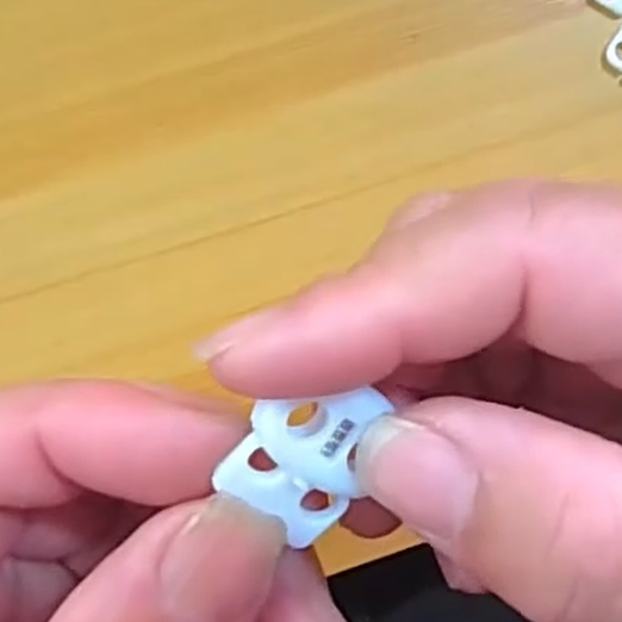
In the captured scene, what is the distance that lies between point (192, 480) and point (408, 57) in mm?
132

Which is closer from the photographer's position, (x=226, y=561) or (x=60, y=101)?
(x=226, y=561)

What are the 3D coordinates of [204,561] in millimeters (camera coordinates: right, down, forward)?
(-13, 32, 111)

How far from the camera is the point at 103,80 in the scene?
0.202 meters

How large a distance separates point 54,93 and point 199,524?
13.0 centimetres

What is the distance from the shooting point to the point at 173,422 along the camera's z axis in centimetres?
10.9

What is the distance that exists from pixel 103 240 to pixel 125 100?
3.4cm

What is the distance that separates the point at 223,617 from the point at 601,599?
4.8cm

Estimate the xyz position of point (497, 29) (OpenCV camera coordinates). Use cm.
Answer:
(4.7, -7.2, 20.5)

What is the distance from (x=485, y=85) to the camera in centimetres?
20.6

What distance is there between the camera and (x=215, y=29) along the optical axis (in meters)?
0.202

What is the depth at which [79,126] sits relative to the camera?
7.99 inches

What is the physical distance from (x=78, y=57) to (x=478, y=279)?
14.2cm

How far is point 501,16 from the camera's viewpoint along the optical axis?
20.4 cm

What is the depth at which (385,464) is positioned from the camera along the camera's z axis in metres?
0.109

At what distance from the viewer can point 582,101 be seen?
20.8cm

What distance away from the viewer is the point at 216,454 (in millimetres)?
111

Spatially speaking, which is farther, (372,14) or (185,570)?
(372,14)

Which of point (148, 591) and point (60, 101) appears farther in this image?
point (60, 101)

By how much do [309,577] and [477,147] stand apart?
0.397 ft

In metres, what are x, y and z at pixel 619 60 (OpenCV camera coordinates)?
(0.079, -0.064, 0.205)
